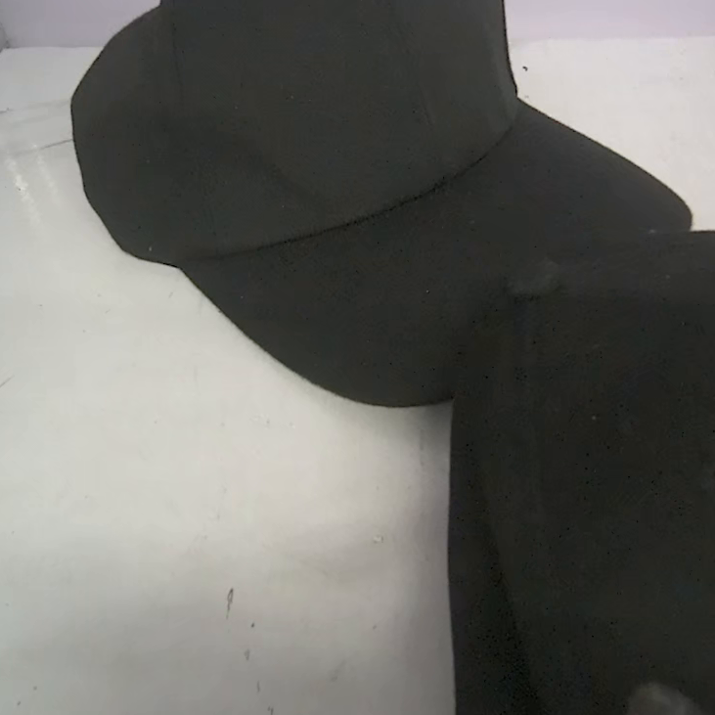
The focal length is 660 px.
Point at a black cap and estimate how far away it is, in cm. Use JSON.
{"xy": [316, 153], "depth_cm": 23.7}
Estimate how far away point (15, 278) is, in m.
0.28
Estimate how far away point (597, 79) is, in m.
0.34
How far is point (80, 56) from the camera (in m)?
0.42
